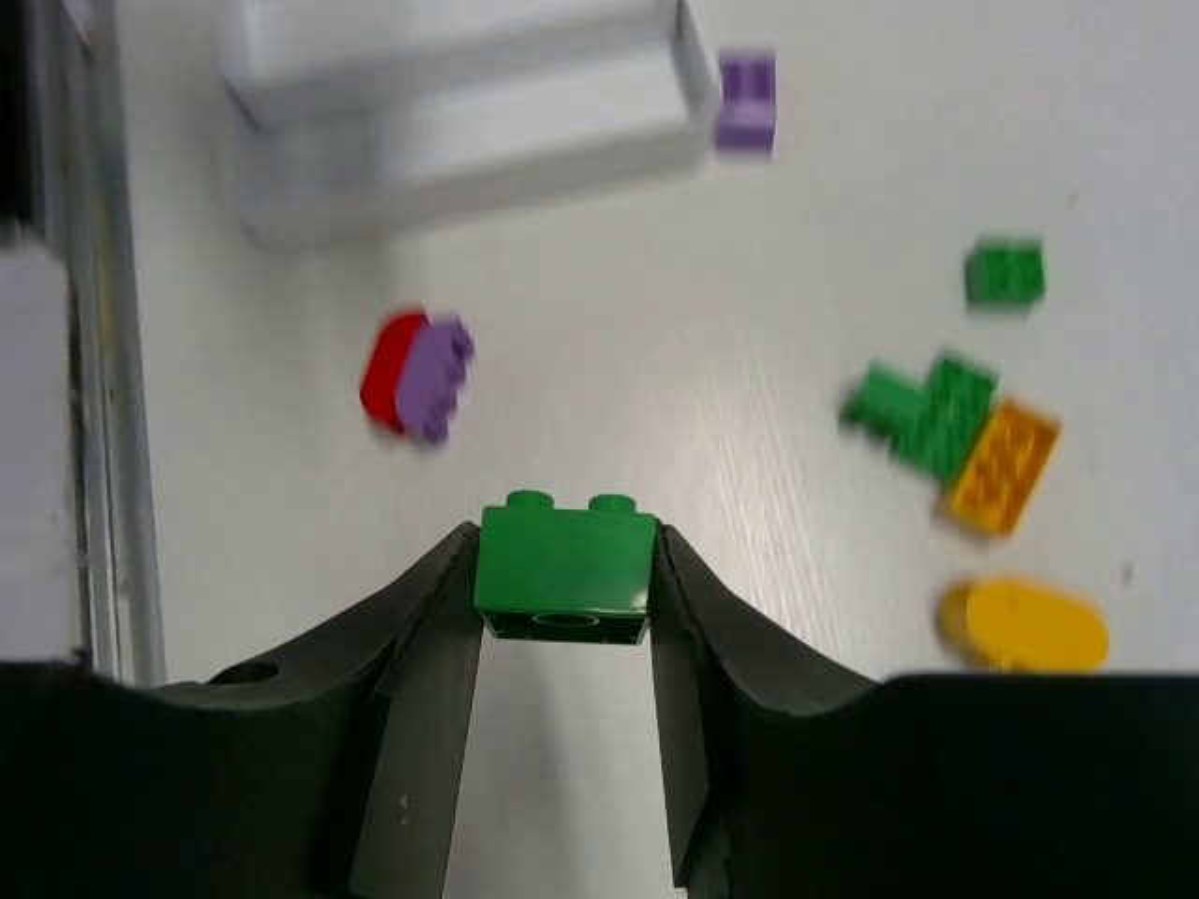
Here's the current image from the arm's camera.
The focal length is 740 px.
Suppose the green lego seen at (564, 572) and the purple lego seen at (443, 347) were aligned directly in front of the lens, one behind the other. Which would be hidden, the green lego seen at (564, 572) or the purple lego seen at (443, 347)?
[A] the green lego [B] the purple lego
[B]
Suppose the image is mirrored top-to-bottom; is the purple lego seen at (443, 347) then positioned lower in it than the green lego seen at (564, 572)?
[A] no [B] yes
[B]
